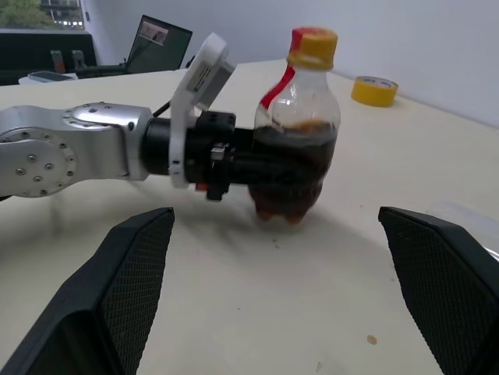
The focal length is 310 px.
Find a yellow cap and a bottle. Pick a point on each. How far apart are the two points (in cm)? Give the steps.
Yellow cap: at (313, 50), depth ≈ 19.9 cm
Bottle: at (297, 117), depth ≈ 21.9 cm
Gap across the image ≈ 4.0 cm
Depth gap = 21.9 - 19.9 = 2.0 cm
Straight-line distance = √(gap across the image² + depth gap²) = √(4.0² + 2.0²) = 4.5 cm
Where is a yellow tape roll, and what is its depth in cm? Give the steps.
Location: (375, 91)
Edges: (353, 86), (395, 96)
Size in pixels = √((395 - 353)² + (96 - 86)²) = 43 px
Actual size ≈ 8.1 cm
Distance = focal length · actual size / size in pixels = 310 · 8.1 / 43 = 58.4 cm
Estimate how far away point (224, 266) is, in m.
0.241
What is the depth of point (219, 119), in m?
0.239
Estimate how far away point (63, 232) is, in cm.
25.6
